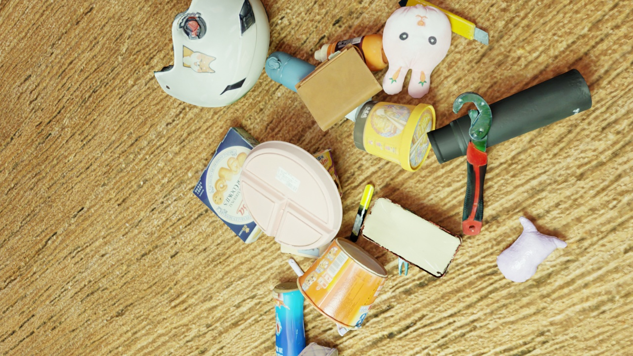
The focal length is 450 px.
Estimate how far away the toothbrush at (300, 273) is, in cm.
94.1
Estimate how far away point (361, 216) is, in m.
0.886
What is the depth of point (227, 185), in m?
0.958
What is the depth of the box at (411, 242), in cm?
81.9
